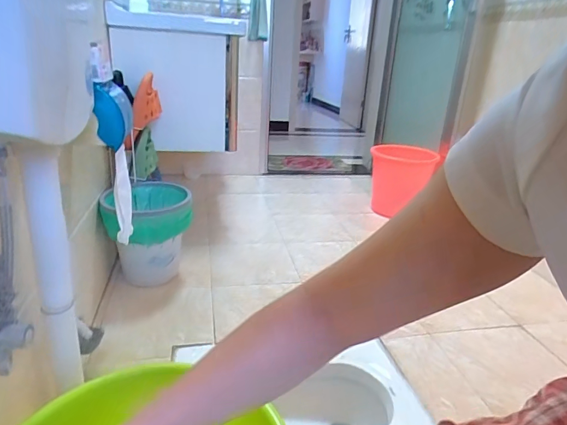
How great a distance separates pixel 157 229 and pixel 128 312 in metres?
0.25

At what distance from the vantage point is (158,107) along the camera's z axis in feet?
4.14

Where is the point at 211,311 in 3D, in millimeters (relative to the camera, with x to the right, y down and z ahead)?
(-200, 273, 1108)

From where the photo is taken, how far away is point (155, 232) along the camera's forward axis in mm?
1136

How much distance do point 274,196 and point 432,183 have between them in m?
1.73

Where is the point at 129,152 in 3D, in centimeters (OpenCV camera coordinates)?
(-48.4, -18.8, 125.9)

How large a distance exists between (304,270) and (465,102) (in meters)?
1.10

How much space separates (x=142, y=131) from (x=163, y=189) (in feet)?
0.64

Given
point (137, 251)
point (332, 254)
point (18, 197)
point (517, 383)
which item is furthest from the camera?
point (332, 254)

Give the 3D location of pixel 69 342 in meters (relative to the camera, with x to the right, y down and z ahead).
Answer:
(-0.383, 0.233, 0.714)

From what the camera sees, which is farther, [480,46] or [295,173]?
[295,173]

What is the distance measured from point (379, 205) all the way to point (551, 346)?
35.82 inches

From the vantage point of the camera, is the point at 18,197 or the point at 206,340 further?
the point at 206,340

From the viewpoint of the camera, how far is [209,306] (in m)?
1.12

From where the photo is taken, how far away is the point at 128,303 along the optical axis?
3.722 ft

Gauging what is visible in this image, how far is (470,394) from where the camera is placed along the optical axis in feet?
3.13

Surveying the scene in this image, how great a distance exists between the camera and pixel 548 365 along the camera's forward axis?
101.9 centimetres

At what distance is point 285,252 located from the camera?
153.0cm

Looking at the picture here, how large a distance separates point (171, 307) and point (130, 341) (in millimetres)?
144

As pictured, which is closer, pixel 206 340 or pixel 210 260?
pixel 206 340

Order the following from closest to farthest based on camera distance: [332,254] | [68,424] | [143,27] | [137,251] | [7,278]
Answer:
[68,424], [7,278], [137,251], [143,27], [332,254]

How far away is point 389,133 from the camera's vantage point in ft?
8.03

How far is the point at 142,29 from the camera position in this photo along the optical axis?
4.192ft
